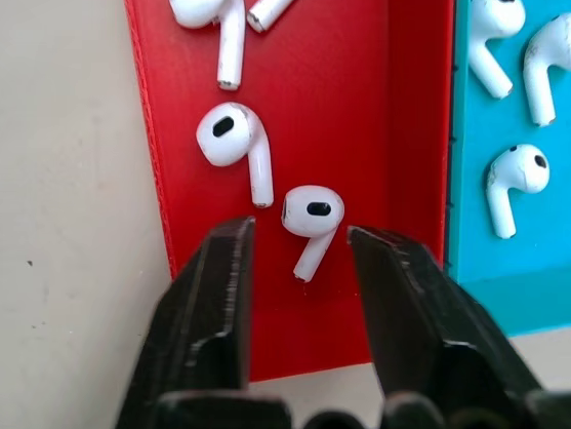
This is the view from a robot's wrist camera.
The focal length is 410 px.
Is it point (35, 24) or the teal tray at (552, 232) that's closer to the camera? point (35, 24)
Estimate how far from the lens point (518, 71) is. 12.5 centimetres
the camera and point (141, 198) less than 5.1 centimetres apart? nope
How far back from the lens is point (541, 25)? 12.2 centimetres
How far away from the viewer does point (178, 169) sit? 11.5 centimetres
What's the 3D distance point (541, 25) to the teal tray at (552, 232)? 6.8 centimetres
